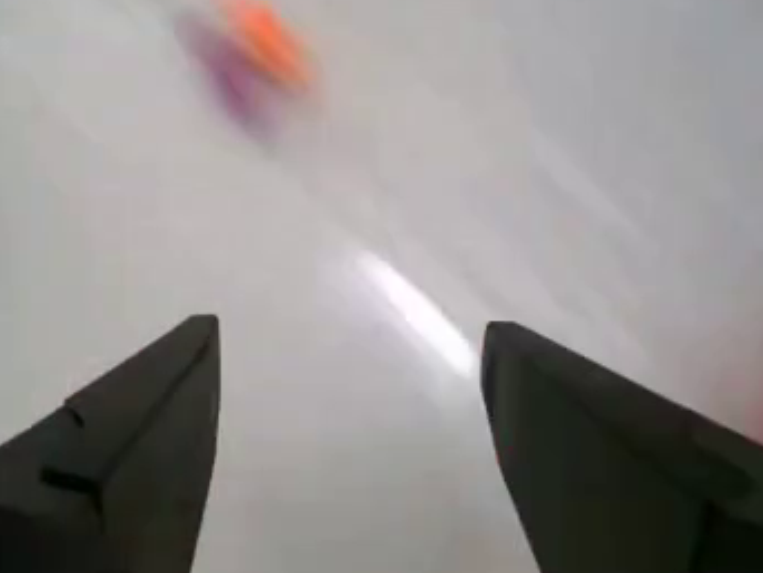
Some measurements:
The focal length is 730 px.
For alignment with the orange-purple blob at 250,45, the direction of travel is left.
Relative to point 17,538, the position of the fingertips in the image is higher.
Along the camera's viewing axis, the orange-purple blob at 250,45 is 24.2 cm out.
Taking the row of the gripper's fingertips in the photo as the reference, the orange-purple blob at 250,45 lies above it.
